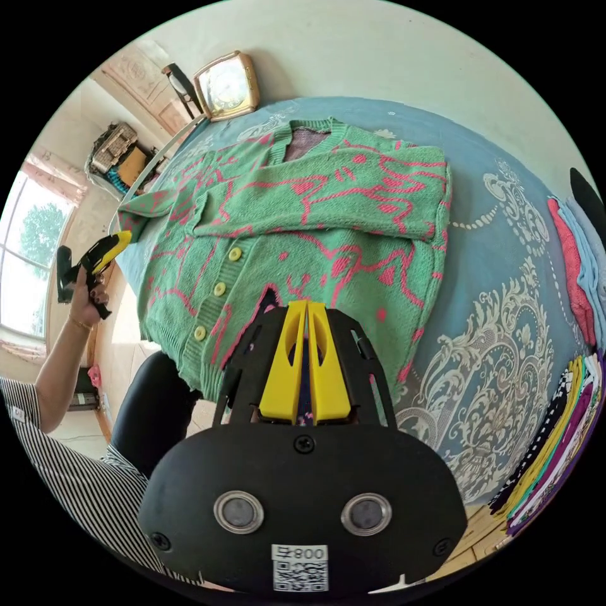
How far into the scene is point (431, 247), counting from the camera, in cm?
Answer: Depth: 22.9cm.
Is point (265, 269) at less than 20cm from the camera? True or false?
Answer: false
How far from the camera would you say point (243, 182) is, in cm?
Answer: It's about 34.7cm away.
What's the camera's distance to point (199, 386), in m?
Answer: Somewhere near 0.300m.
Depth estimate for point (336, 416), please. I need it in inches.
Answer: Roughly 2.3in.
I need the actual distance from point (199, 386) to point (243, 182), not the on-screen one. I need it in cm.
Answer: It's about 46.6cm.
